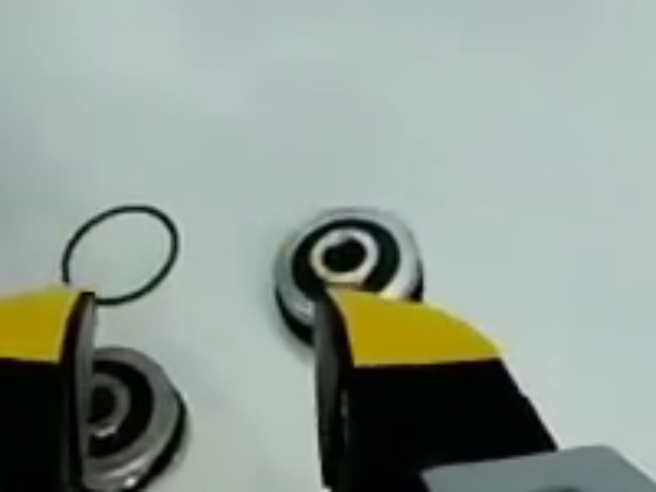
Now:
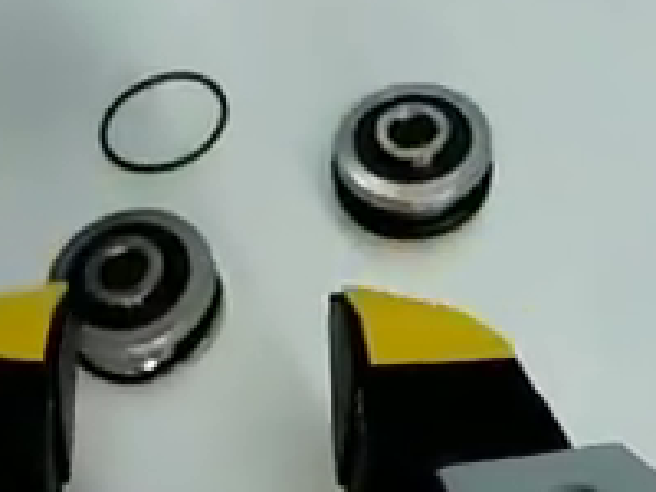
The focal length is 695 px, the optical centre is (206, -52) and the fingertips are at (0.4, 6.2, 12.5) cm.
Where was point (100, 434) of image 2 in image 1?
out of view
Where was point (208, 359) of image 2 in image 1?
[181, 472]
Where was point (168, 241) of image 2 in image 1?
[132, 376]
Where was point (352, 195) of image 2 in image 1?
[295, 319]
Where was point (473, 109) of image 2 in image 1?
[401, 226]
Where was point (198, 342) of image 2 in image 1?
[170, 459]
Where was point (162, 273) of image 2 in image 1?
[129, 407]
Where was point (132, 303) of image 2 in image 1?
[106, 434]
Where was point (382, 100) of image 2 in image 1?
[316, 226]
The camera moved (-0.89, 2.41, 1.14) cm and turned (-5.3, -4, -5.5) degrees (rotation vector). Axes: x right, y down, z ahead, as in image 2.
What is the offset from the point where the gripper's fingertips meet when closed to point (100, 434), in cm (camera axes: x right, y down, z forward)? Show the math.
Same point in image 1: out of view, so can't triangulate
Depth ≈ 13.1 cm
Right of the camera ≈ -2.5 cm
Down from the camera ≈ 11.3 cm
From the fingertips = (right, down, depth) − fingertips = (-2.5, 11.3, 13.1) − (0.4, 6.2, 12.5) = (-2.9, 5.1, 0.6) cm
Is that point where the fingertips would close? no
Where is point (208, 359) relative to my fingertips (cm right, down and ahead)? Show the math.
Same point in image 1: (181, 472)
Lens distortion: too large to triangulate
Depth ≈ 14.5 cm
Right of the camera ≈ 0.1 cm
Down from the camera ≈ 9.8 cm
From the fingertips = (right, down, depth) − fingertips = (0.1, 9.8, 14.5) − (0.4, 6.2, 12.5) = (-0.3, 3.6, 2.0) cm
Is that point where the fingertips would close? no
